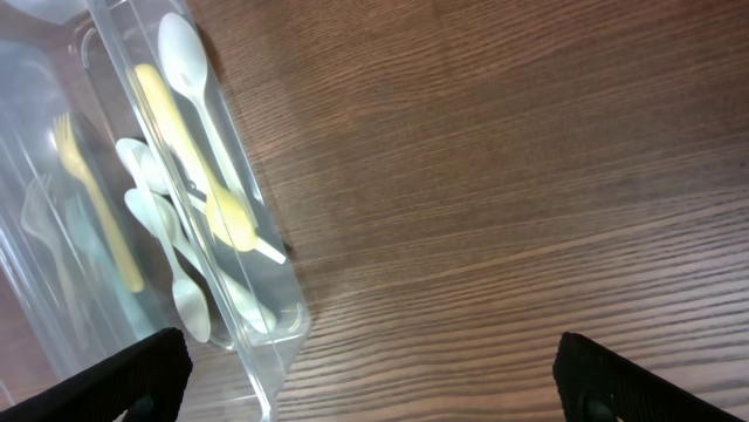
What's the distance from the claw tips to the yellow spoon at x=222, y=203?
[A] 14.2 cm [B] 22.4 cm
Answer:
B
